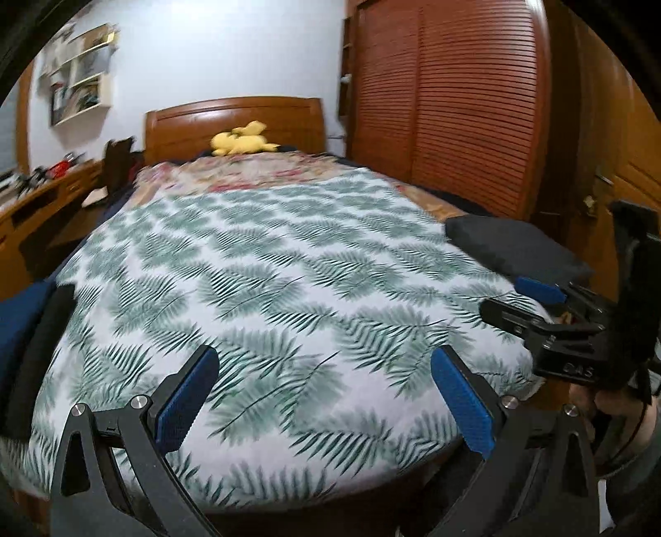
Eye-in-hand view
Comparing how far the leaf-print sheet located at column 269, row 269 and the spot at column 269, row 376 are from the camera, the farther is the leaf-print sheet located at column 269, row 269.
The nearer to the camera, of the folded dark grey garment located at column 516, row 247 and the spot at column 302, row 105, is the folded dark grey garment located at column 516, row 247.
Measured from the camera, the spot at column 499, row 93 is 21.5 inches away.
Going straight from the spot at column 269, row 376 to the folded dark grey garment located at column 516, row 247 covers 21.5 inches.
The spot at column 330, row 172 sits 44.7 inches from the camera.
